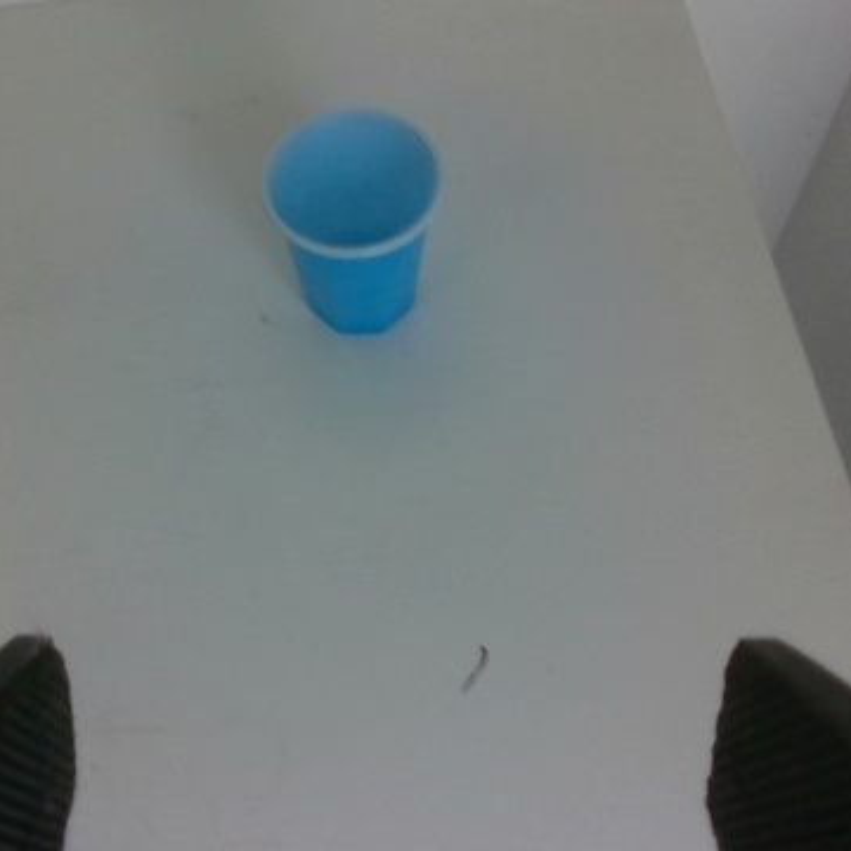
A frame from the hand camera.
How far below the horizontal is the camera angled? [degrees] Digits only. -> 62
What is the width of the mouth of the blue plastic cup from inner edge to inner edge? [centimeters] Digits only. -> 6.4
